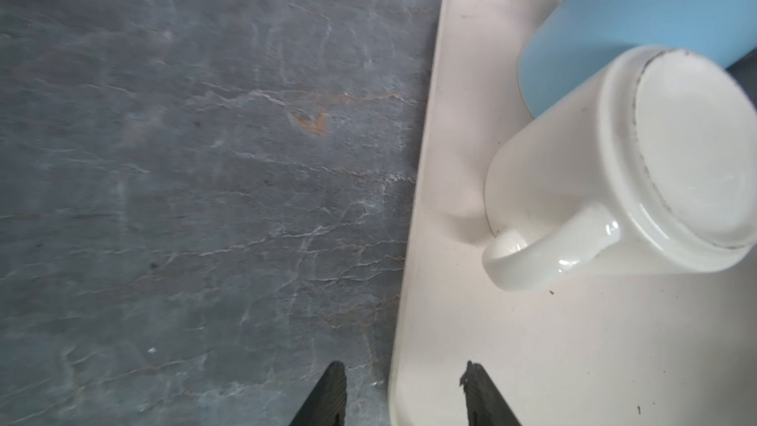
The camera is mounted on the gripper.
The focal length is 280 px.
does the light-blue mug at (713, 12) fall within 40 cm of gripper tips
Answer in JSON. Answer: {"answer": true}
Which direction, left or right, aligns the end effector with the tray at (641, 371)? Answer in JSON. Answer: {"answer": "right"}
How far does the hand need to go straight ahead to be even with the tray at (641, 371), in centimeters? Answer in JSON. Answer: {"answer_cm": 5.1}
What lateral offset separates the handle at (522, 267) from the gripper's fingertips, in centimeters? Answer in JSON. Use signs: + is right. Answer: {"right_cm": 4.3}
